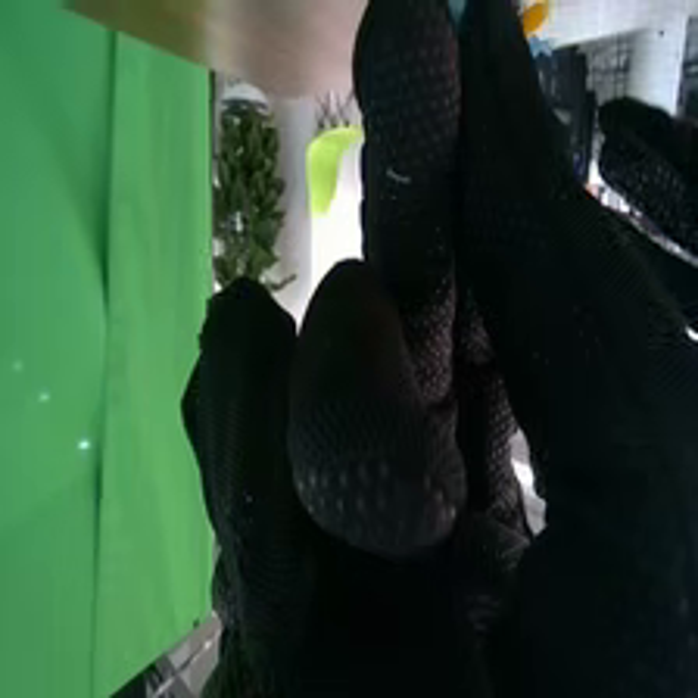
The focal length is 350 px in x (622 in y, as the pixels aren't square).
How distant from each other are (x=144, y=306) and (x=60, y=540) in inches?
17.50

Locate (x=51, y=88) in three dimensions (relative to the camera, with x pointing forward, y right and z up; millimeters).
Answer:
(908, -782, 377)

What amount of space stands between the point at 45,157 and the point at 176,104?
41.7 cm

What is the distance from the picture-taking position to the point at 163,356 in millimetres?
1225

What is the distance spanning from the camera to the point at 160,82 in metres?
1.170

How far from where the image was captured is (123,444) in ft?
3.705

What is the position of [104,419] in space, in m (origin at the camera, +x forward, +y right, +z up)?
(1.075, -0.764, -0.126)

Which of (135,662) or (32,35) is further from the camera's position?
(135,662)

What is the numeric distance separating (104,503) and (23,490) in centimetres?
20.6

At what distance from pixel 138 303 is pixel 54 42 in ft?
1.446

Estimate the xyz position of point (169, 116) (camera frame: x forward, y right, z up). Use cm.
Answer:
(120.2, -62.8, 44.4)

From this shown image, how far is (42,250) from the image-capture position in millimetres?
911

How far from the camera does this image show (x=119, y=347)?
43.30 inches

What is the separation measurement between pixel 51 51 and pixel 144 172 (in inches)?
10.86

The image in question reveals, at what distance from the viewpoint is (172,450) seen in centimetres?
128.3

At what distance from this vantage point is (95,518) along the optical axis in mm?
1084

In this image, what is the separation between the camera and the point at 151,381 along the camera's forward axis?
119.4 cm

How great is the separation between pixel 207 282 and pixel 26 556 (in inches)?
27.37

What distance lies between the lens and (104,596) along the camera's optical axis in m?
1.115
